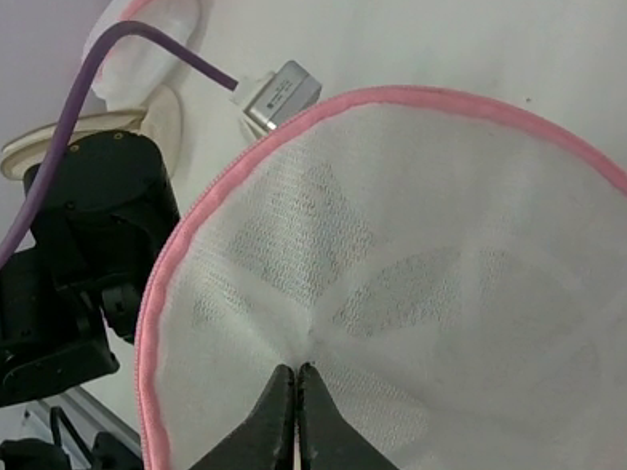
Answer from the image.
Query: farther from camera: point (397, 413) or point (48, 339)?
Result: point (48, 339)
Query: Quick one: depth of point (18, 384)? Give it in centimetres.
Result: 32.6 centimetres
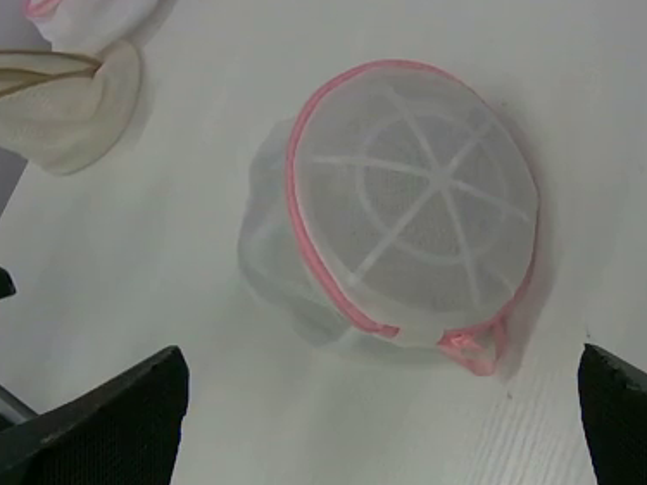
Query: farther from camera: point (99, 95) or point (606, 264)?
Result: point (99, 95)
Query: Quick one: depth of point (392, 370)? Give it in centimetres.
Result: 41.4 centimetres
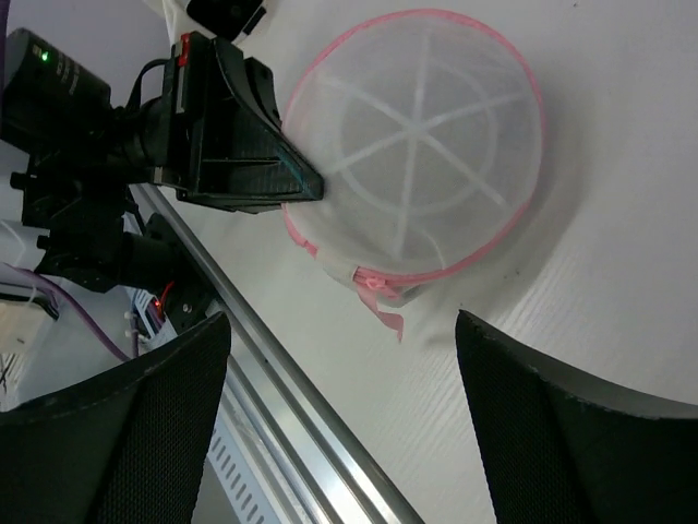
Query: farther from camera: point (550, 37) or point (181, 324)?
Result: point (181, 324)
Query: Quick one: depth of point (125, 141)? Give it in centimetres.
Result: 28.9 centimetres
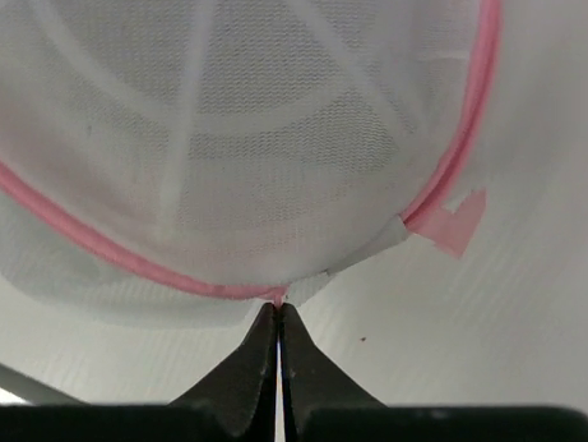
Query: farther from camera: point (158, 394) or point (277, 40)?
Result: point (158, 394)
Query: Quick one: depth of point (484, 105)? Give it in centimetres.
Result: 19.9 centimetres
